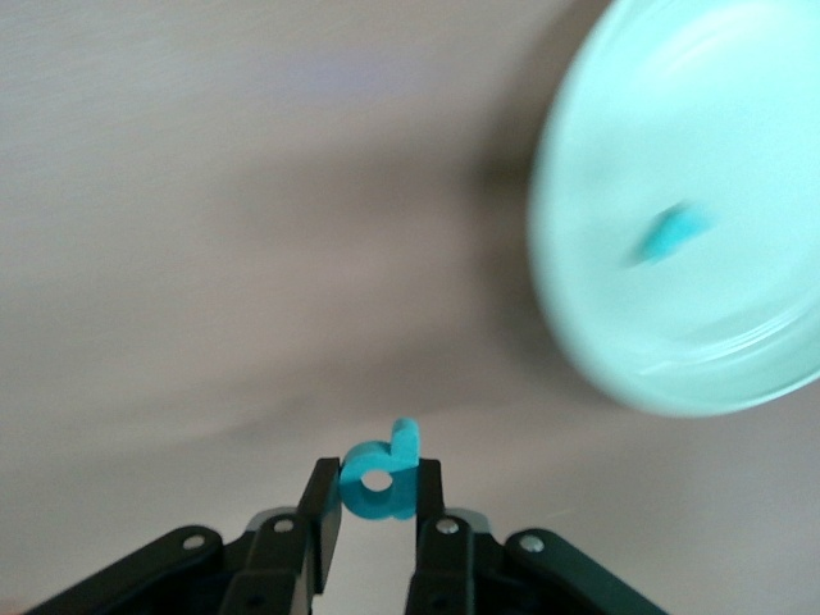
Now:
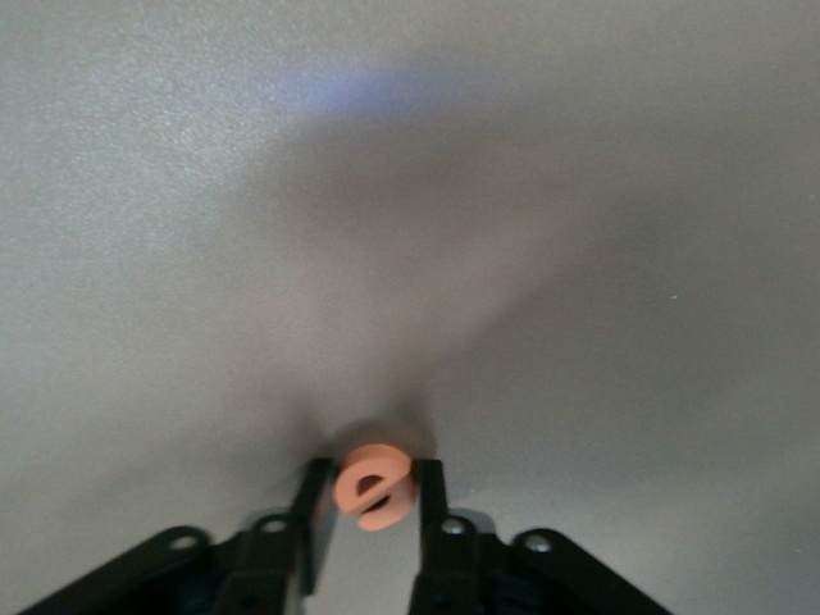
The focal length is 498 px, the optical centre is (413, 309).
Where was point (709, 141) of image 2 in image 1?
[262, 484]
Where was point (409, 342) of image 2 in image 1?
[46, 561]
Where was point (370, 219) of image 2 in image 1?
[27, 493]
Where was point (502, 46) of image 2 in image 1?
[131, 420]
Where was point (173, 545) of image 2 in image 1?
on the gripper
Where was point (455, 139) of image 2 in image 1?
[93, 460]
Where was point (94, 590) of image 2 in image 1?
on the gripper
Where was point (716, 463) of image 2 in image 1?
out of view
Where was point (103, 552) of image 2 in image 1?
out of view
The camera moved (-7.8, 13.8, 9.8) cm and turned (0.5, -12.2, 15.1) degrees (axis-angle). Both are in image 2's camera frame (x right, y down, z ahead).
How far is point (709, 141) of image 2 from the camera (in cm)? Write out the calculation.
In image 1: (262, 484)
Lens distortion: small
Corrected for the turn = (262, 484) rotated by (-0.5, 12.2, -15.1) degrees = (420, 502)
Disparity in y = 502 - 141 = 361 px
Pixels from centre = 502 - 309 = 193 px
Depth = (focal length · move down - pixels from centre · move ahead) / disparity = (498 · 13.8 - 193 · 9.8) / 361 = (6872.4 - 1891.4) / 361 = 4981 / 361 = 13.8 cm
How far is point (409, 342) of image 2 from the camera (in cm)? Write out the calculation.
In image 1: (46, 561)
Lens distortion: small
Corrected for the turn = (46, 561) rotated by (-0.5, 12.2, -15.1) degrees = (254, 605)
Disparity in y = 605 - 342 = 263 px
Pixels from centre = 605 - 309 = 296 px
Depth = (focal length · move down - pixels from centre · move ahead) / disparity = (498 · 13.8 - 296 · 9.8) / 263 = (6872.4 - 2900.8) / 263 = 3971.6 / 263 = 15.1 cm
